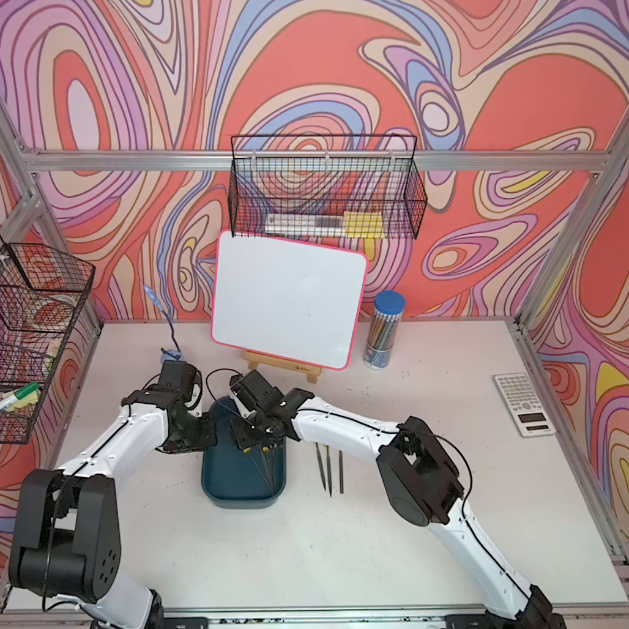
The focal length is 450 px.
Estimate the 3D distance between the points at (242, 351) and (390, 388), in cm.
37.1
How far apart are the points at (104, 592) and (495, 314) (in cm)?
117.1
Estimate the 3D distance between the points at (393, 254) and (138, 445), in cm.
79.8
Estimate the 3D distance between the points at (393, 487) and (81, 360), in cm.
93.3
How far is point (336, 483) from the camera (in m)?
0.930
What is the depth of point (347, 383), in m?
1.094
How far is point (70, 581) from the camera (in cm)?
44.8
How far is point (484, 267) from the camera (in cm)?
114.4
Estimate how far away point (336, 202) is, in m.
1.011
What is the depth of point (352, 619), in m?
0.785
